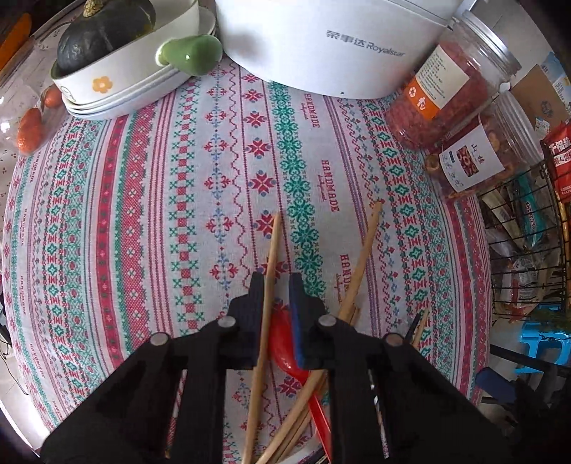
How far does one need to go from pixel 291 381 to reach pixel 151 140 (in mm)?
228

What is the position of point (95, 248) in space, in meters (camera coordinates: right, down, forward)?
(-0.149, 0.019, 0.136)

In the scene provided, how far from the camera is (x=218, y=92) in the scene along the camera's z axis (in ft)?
0.595

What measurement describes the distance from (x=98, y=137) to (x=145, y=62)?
92 mm

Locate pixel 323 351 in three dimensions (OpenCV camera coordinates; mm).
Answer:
(18, 47, 71)

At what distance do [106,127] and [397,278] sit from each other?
1.028 ft

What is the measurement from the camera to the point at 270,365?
0.134 metres

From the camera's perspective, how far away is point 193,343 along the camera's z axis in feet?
0.219

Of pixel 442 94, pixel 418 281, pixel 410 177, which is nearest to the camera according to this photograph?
pixel 442 94

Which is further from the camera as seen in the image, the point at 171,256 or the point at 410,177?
the point at 410,177

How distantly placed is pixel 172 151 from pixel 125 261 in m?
0.097

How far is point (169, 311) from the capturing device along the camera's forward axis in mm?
136

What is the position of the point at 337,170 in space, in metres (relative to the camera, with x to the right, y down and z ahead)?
(0.052, -0.046, 0.175)

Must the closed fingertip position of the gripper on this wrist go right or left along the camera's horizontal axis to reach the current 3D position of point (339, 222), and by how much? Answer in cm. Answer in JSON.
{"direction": "right", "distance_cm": 4.9}

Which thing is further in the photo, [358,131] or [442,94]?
[358,131]

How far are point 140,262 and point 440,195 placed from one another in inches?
11.15

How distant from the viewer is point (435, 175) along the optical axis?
0.177m

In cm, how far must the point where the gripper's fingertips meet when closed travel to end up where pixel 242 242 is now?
4.0

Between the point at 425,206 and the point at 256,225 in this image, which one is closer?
the point at 256,225

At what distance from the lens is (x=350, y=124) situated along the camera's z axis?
18.9 cm

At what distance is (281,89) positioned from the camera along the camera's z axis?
7.47 inches

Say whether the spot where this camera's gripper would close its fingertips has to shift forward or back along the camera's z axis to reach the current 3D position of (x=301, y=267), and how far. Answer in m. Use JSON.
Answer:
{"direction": "forward", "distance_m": 0.024}

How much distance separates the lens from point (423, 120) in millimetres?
151

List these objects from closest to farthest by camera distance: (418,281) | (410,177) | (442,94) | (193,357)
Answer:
(193,357) → (442,94) → (418,281) → (410,177)

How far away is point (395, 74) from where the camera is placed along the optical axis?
0.154 metres

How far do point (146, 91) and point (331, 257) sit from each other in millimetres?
228

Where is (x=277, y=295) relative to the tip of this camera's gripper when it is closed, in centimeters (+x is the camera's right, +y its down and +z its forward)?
(0.2, 1.4, 1.7)
